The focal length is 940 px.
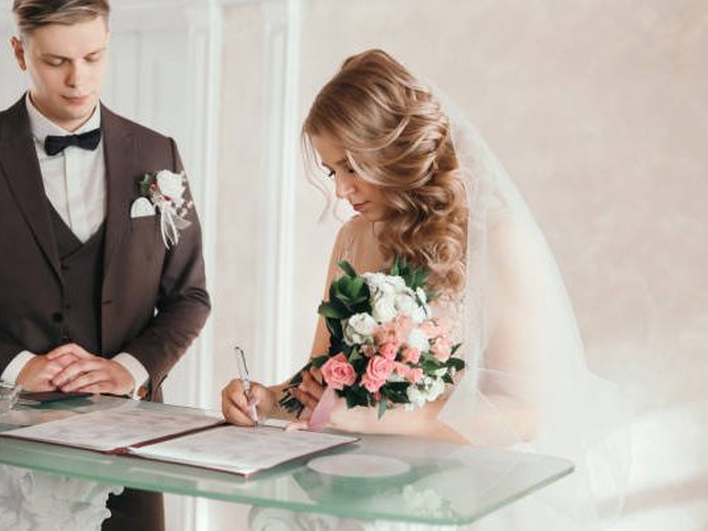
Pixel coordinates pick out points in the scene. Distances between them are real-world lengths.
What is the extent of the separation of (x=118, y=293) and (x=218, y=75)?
2.02m

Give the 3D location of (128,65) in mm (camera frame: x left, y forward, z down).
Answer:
(1305, 5478, -1160)

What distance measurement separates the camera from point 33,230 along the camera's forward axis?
3.46 meters

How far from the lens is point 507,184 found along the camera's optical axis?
8.71 feet

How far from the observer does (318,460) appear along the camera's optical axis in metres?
2.04

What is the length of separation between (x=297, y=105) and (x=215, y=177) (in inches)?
24.9

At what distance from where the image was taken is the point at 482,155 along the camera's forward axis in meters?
2.61

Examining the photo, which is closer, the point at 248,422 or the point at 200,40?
the point at 248,422

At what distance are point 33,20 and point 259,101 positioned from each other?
67.1 inches

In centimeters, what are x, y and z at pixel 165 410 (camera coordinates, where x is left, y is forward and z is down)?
(53, 264, 40)

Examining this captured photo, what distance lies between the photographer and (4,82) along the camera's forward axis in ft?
18.6

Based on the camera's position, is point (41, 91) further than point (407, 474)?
Yes

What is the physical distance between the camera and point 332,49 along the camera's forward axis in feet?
16.1

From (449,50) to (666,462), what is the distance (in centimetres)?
219

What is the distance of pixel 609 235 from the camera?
4.28 meters

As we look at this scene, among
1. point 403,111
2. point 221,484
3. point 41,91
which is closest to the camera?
point 221,484

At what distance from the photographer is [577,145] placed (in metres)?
4.32

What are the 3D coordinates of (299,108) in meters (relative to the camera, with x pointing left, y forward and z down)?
(0.29, 5.01, -0.83)

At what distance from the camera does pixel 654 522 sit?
13.9ft

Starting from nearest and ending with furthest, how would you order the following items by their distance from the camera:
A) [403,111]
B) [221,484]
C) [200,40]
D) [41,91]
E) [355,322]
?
[221,484], [355,322], [403,111], [41,91], [200,40]

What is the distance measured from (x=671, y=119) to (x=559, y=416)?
7.06 ft

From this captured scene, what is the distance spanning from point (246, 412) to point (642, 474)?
246 cm

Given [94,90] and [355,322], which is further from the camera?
[94,90]
